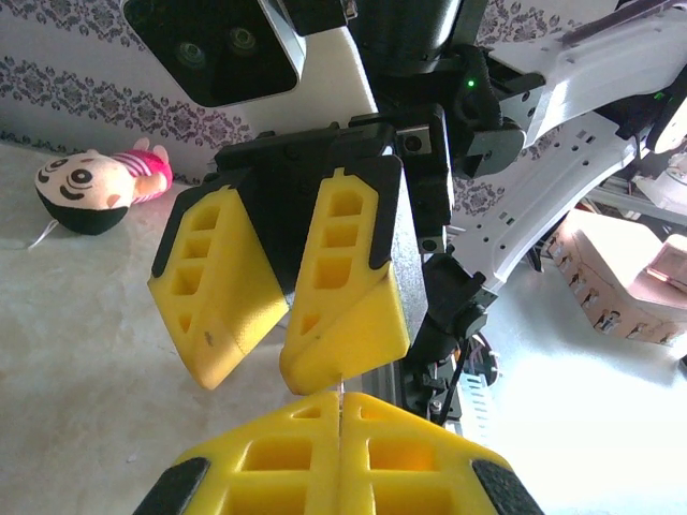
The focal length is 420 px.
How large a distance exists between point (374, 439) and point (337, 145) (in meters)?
0.098

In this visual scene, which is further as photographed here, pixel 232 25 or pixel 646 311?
pixel 646 311

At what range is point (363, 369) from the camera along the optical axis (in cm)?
11.7

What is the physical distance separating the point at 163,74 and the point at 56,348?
44.3cm

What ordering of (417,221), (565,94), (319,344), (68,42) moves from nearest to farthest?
(319,344) < (417,221) < (565,94) < (68,42)

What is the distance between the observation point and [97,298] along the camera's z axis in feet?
1.593

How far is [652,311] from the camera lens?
640 mm

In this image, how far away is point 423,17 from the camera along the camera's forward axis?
181 mm

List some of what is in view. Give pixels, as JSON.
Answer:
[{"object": "key", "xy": [338, 393]}]

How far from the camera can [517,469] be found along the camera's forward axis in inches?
18.23

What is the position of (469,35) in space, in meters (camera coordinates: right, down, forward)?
(0.069, -0.116, 0.216)

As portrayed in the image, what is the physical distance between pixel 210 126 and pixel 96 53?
19.4 cm

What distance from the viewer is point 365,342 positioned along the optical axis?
112mm

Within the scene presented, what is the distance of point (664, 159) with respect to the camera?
3.854 ft

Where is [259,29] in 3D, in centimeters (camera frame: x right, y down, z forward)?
(-2.2, -6.6, 12.0)

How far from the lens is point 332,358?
0.357 ft

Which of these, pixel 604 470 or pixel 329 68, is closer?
pixel 329 68

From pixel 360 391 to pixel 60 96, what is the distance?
2.182ft
